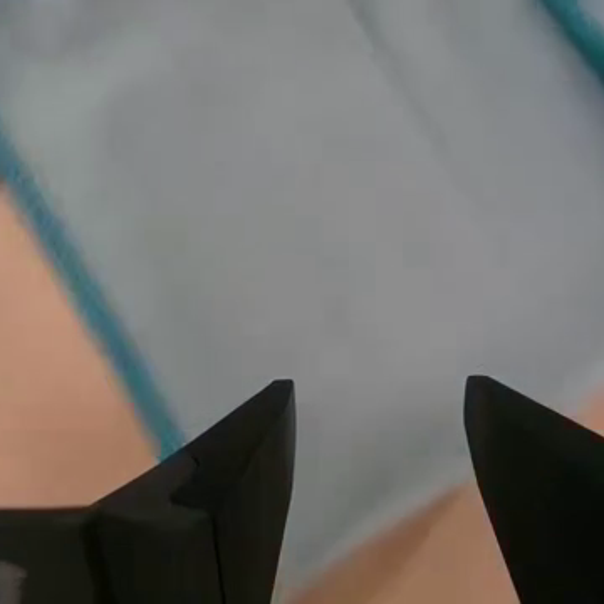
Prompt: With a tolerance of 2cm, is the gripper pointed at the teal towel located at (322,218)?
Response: Nope.

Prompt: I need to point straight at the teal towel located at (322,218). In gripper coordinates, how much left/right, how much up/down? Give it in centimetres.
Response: Go 1.1cm left and 2.9cm up.

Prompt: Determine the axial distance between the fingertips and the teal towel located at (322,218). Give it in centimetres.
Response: Roughly 4.3cm ahead of the tips.

